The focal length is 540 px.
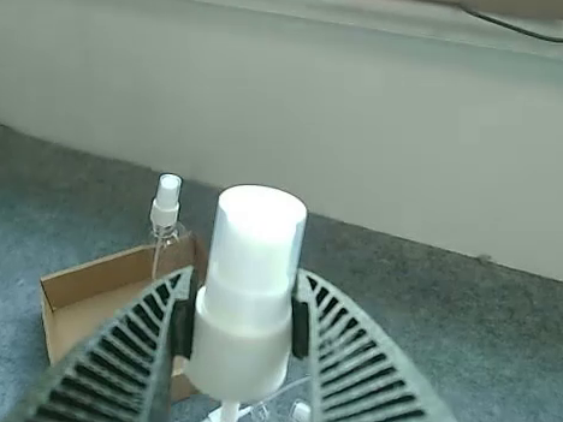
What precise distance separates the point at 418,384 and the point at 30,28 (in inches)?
27.56

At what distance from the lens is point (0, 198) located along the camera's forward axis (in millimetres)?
678

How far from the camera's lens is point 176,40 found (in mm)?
578

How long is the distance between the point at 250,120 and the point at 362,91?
0.447 ft

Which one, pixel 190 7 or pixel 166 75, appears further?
pixel 166 75

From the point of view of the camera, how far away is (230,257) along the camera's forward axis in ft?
0.39

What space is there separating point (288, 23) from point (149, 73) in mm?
193

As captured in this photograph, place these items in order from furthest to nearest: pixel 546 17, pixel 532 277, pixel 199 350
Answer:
pixel 532 277 → pixel 546 17 → pixel 199 350

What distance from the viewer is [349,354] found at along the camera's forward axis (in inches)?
4.04

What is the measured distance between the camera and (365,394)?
93 millimetres

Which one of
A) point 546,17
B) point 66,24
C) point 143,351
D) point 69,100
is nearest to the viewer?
point 143,351

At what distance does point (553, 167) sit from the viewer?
19.51 inches

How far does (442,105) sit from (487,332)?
21.5cm

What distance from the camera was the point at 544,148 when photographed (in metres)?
0.49

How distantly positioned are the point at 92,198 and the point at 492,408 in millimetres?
498

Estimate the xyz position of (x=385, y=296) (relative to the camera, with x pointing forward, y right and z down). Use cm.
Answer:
(55.2, 10.4, 8.5)

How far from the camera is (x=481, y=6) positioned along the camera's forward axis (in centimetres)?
40.0

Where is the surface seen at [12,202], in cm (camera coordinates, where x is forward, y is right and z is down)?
(67.1, -33.7, -1.1)

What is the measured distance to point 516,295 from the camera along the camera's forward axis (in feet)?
1.81

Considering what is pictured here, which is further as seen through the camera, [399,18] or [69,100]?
[69,100]

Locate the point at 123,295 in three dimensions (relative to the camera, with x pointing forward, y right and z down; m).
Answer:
(0.549, -0.160, 0.085)

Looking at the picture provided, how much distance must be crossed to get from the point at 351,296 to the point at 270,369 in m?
0.43

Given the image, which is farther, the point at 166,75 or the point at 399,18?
the point at 166,75
